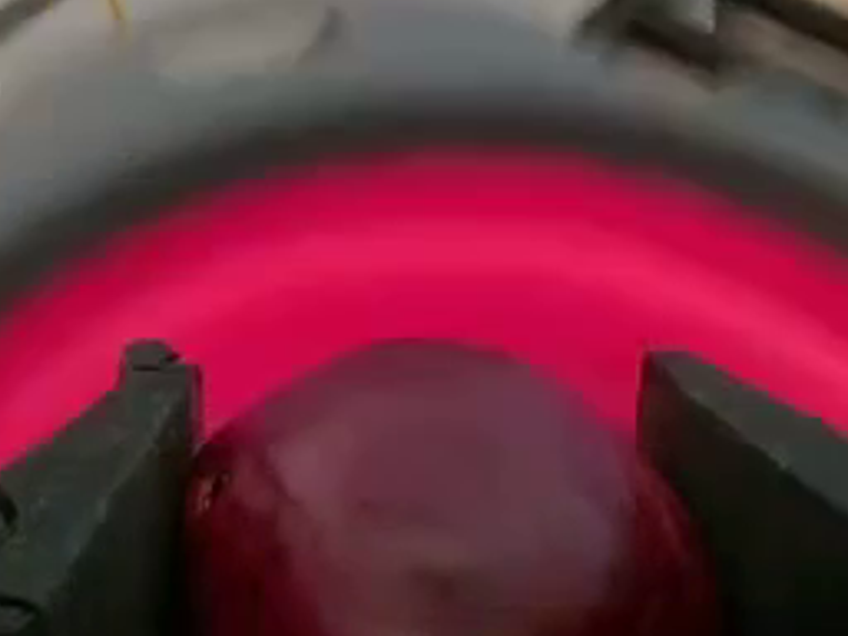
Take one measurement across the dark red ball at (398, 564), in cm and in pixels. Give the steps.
Physical size: about 4.1 cm
Endpoints: (183, 564), (703, 564)
Size in pixels = 703 - 183 = 520 px
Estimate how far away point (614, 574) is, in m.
0.074
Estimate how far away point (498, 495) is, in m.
0.076
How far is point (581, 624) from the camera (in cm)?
7.1
